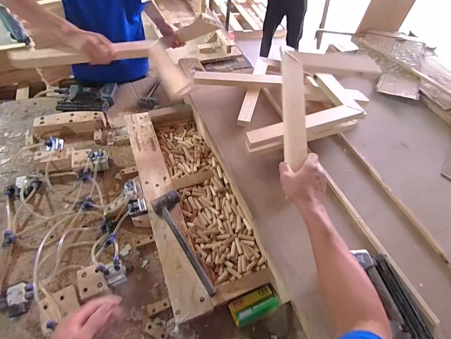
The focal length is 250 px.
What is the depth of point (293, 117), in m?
0.65
